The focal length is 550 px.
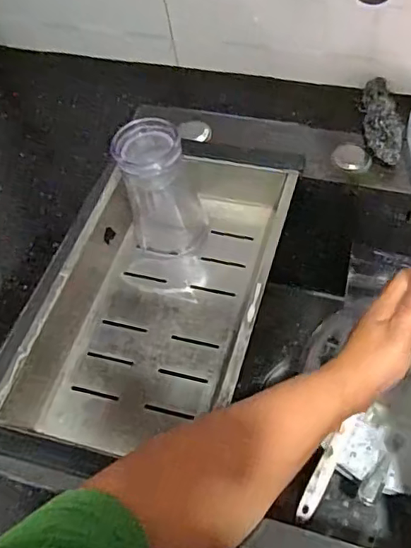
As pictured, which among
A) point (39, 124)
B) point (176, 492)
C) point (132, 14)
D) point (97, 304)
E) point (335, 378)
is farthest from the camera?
point (39, 124)

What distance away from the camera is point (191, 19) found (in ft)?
2.15

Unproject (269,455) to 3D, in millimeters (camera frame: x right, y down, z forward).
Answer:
(45, 124, 382)

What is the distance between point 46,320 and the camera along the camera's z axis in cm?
52.5

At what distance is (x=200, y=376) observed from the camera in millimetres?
518

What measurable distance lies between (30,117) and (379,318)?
1.772 feet

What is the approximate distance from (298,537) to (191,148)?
41.1 cm

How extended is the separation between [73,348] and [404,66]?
468 millimetres

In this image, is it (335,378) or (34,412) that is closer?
(335,378)

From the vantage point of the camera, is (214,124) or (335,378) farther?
(214,124)

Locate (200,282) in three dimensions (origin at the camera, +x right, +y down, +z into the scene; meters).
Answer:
(-0.003, 0.008, 0.587)

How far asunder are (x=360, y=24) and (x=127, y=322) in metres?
0.40

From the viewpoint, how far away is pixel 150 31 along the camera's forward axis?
26.77 inches

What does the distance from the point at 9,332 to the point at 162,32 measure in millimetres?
400

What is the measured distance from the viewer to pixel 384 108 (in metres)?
0.57

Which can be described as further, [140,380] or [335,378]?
[140,380]

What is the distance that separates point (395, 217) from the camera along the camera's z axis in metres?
0.58

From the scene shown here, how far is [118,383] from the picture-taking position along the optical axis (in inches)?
20.76

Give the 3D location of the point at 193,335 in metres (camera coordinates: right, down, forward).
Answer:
(-0.011, 0.059, 0.546)

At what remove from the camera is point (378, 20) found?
0.57 m

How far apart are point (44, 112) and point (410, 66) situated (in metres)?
0.46

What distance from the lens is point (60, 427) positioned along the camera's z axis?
51.2cm

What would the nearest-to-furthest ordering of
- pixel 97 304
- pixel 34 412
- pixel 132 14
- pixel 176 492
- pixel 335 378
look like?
pixel 176 492, pixel 335 378, pixel 34 412, pixel 97 304, pixel 132 14
